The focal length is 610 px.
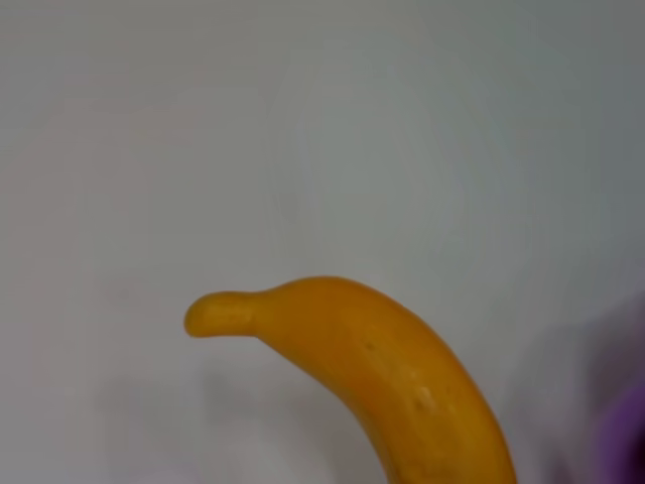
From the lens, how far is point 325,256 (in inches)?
12.11

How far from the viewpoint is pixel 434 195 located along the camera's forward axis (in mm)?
327

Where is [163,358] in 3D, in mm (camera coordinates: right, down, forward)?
(-69, 52, 279)

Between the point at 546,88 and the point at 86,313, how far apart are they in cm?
28.3

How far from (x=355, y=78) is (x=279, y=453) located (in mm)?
215

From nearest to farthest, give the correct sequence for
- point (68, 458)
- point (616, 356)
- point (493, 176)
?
point (68, 458) → point (616, 356) → point (493, 176)

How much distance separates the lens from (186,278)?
0.981 feet

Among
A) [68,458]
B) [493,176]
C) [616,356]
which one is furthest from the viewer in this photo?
[493,176]

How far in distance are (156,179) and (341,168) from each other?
98 millimetres

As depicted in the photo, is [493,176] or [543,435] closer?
[543,435]

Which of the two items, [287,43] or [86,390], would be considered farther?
[287,43]

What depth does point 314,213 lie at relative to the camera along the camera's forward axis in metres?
0.319

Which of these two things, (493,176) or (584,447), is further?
(493,176)

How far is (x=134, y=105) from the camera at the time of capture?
1.132 feet

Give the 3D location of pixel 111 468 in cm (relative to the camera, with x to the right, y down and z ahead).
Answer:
(-8.4, 9.2, 25.5)

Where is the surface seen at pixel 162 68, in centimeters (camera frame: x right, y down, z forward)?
(-8.9, -10.2, 35.8)

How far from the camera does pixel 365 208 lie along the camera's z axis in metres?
0.322

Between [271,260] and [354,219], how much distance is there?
0.160 ft

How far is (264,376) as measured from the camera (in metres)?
0.277

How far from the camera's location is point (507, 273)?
1.008 ft

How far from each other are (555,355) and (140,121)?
0.246m

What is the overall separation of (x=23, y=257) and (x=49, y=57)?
0.420 feet

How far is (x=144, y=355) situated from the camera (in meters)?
0.280
